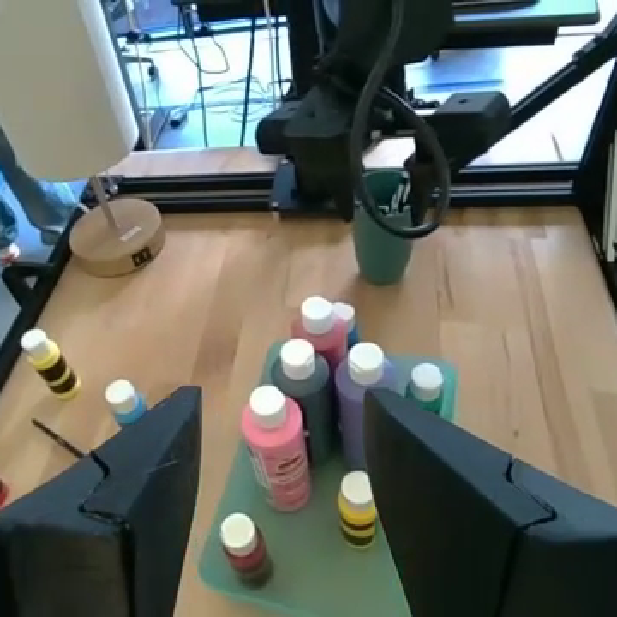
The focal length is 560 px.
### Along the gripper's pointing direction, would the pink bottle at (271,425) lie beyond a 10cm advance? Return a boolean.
True

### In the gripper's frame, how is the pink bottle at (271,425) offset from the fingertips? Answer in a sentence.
The gripper should go 21mm to the right, 172mm down and 277mm forward.

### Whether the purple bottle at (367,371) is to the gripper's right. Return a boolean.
True

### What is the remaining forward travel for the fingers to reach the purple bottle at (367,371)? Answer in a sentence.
The axial distance from the jaws to the purple bottle at (367,371) is 291mm.

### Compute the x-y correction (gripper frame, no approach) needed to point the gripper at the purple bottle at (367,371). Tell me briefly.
Move the gripper 95mm to the right and 132mm down.

